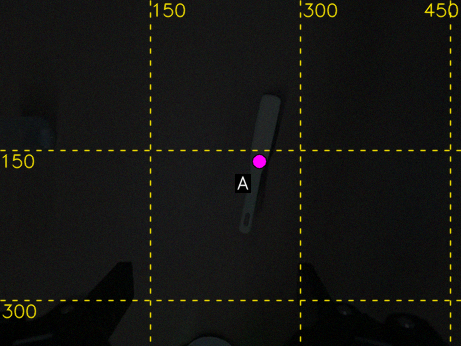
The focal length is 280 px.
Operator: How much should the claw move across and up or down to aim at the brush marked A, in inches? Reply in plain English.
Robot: Approximately 2.3 inches right and 1.1 inches up.
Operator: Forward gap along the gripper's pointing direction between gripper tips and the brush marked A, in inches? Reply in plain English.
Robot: About 16.4 inches along the axis.
